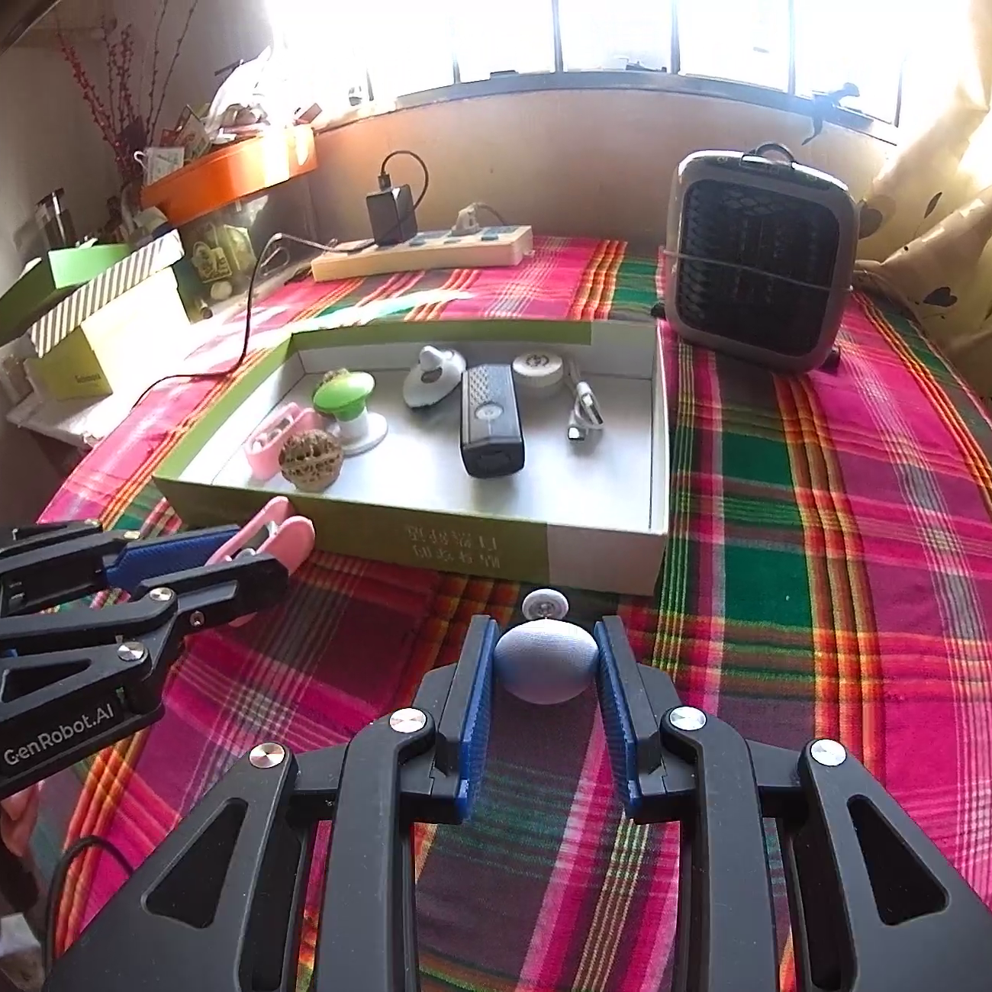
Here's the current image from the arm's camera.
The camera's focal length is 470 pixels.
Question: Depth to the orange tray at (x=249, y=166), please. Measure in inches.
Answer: 14.9 inches.

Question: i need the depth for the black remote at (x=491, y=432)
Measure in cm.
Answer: 19.6 centimeters.

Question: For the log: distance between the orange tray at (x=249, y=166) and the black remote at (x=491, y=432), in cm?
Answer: 55.5 centimeters.

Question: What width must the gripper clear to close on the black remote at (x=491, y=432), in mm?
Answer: 25 millimeters.

